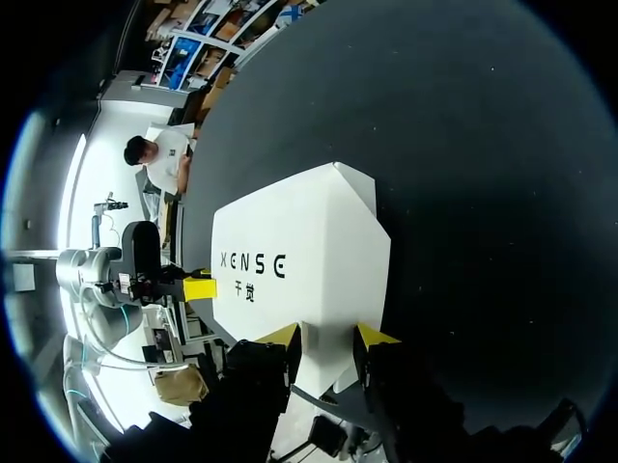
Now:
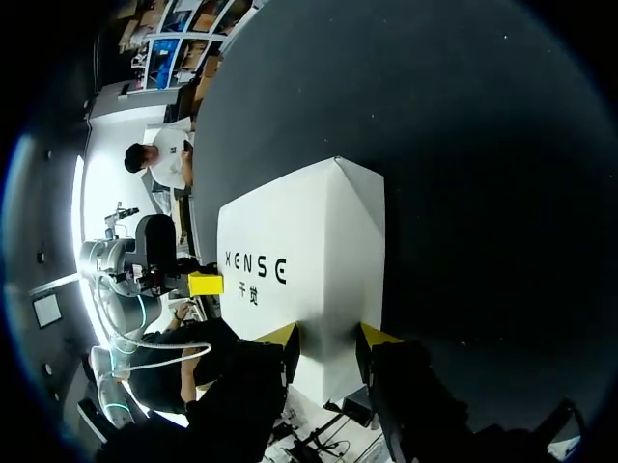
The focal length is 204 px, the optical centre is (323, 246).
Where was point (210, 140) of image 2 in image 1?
[214, 145]
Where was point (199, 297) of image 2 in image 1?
[173, 306]
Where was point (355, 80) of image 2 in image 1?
[362, 100]
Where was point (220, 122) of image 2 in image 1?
[227, 129]
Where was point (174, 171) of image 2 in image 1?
[169, 174]
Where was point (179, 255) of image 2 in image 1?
[162, 261]
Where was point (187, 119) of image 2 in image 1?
[191, 125]
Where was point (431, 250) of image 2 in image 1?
[416, 242]
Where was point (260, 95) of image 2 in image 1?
[272, 106]
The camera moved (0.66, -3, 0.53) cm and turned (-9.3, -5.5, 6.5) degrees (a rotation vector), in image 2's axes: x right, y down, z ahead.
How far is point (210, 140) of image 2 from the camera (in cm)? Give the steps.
In image 1: (214, 145)
Lens distortion: too large to triangulate
Depth ~ 39.0 cm
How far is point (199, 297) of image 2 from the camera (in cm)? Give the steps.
In image 1: (173, 306)
Lens distortion: too large to triangulate
Depth ~ 117.5 cm
